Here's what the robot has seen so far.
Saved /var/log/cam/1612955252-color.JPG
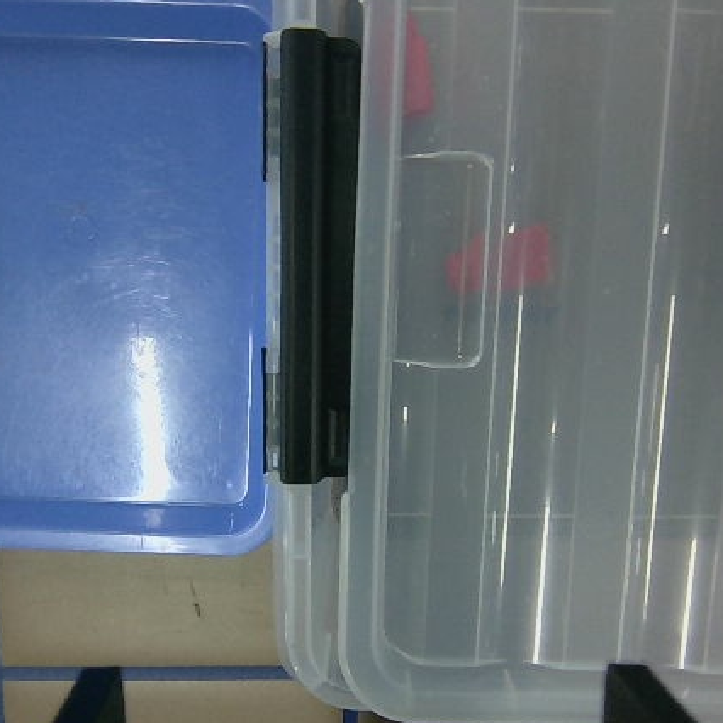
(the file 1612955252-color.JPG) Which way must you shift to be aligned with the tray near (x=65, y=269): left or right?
Left.
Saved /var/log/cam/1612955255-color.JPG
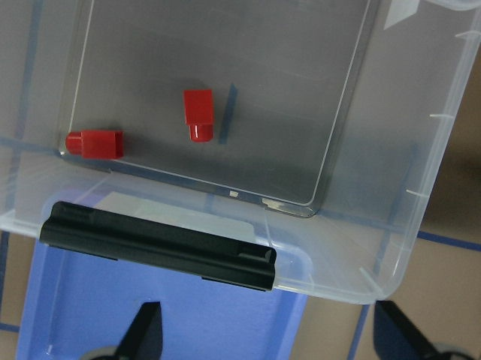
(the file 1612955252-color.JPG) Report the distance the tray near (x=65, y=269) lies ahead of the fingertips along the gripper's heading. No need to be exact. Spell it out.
Thirty-four centimetres.
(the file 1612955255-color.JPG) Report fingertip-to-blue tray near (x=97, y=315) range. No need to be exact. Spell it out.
Thirty-eight centimetres.
